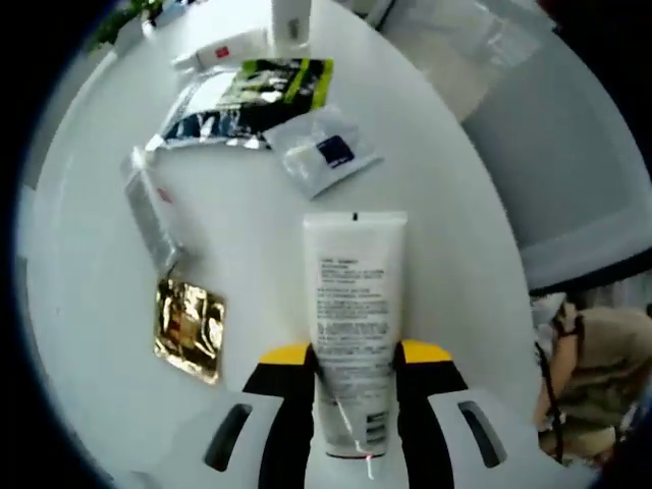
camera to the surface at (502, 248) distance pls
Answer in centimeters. Roughly 15.5 cm.
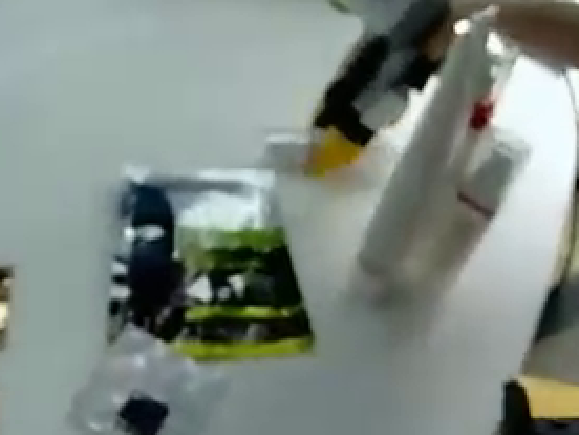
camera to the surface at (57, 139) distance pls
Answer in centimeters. Roughly 33.7 cm.
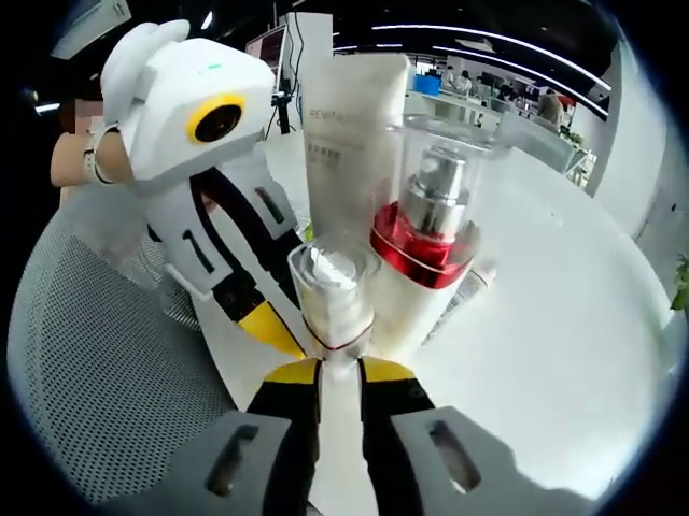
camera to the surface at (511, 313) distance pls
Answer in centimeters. Roughly 18.4 cm.
